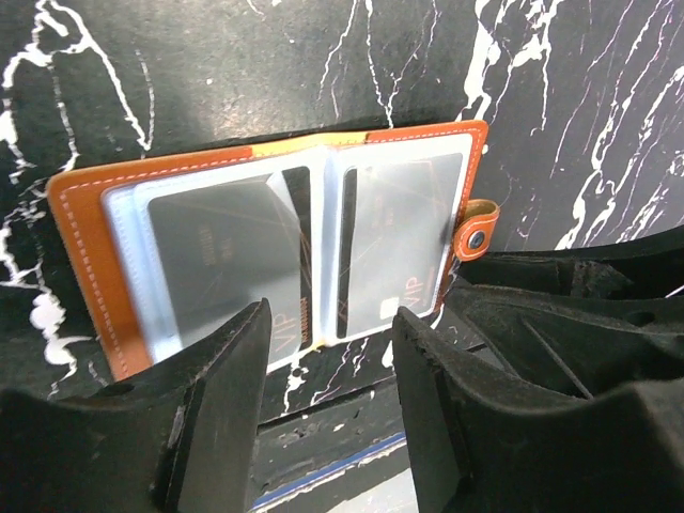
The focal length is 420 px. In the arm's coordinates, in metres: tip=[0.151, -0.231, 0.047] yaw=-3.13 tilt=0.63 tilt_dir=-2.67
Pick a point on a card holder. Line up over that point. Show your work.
Card holder: pixel (336, 227)
Going straight down, the gripper lands at: (298, 279)
Error right in the image ≈ 0.017 m
Error up in the image ≈ 0.019 m
Image right, in the arm's axes = (cos(yaw), sin(yaw)) = (cos(-3.13), sin(-3.13)) = (-1.000, -0.012)
Image up, in the arm's axes = (-sin(yaw), cos(yaw)) = (0.012, -1.000)
Move = error right × image right + error up × image up = 0.017 × (-1.000, -0.012) + 0.019 × (0.012, -1.000) = (-0.017, -0.019) m
Target = tip + move = (0.151, -0.231) + (-0.017, -0.019) = (0.134, -0.250) m
Length of the move = √((-0.017)² + (-0.019)²) = 0.025 m
Lined up to begin with (within 0.02 m)? 0.025 ≥ 0.02, so no
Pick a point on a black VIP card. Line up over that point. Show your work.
Black VIP card: pixel (233, 239)
Going straight down, the gripper lands at: (298, 279)
Error right in the image ≈ -0.023 m
Error up in the image ≈ 0.026 m
Image right, in the arm's axes = (cos(yaw), sin(yaw)) = (cos(-3.13), sin(-3.13)) = (-1.000, -0.012)
Image up, in the arm's axes = (-sin(yaw), cos(yaw)) = (0.012, -1.000)
Move = error right × image right + error up × image up = -0.023 × (-1.000, -0.012) + 0.026 × (0.012, -1.000) = (0.023, -0.026) m
Target = tip + move = (0.151, -0.231) + (0.023, -0.026) = (0.174, -0.257) m
Length of the move = √(0.023² + (-0.026)²) = 0.035 m
Lined up to begin with (within 0.02 m)? 0.035 ≥ 0.02, so no
